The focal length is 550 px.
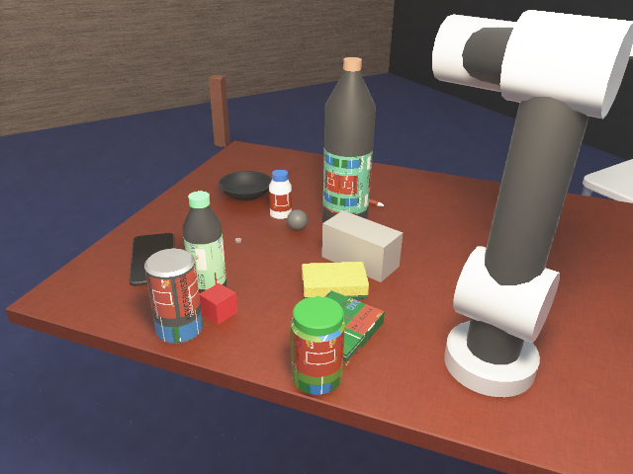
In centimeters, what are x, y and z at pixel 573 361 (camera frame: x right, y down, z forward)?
(35.1, 17.1, 75.4)

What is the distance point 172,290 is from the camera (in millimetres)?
722

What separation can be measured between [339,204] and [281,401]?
411 mm

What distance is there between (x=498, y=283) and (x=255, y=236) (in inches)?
19.85

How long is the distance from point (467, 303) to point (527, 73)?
275 mm

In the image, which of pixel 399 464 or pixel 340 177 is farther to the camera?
pixel 399 464

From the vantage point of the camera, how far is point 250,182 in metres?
1.196

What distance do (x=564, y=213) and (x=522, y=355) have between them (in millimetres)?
507

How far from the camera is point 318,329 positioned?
638 millimetres

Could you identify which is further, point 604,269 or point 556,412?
point 604,269

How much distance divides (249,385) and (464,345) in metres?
0.288

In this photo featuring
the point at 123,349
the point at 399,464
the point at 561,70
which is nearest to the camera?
the point at 561,70

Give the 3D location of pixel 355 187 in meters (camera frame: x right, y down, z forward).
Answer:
(0.070, -0.090, 0.990)

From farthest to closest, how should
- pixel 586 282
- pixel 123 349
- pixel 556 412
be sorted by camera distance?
pixel 586 282 → pixel 123 349 → pixel 556 412

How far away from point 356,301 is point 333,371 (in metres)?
0.166

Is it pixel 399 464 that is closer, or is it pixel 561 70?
pixel 561 70

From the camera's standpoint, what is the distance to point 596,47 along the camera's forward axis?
1.636ft

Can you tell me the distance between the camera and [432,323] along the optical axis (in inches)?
32.25

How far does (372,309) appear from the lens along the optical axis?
0.809 metres

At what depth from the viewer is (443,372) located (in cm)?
73.3

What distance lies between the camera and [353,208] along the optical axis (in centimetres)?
101.3

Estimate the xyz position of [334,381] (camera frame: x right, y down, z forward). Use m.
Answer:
(0.023, 0.181, 0.690)

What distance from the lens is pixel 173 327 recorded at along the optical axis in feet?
2.470
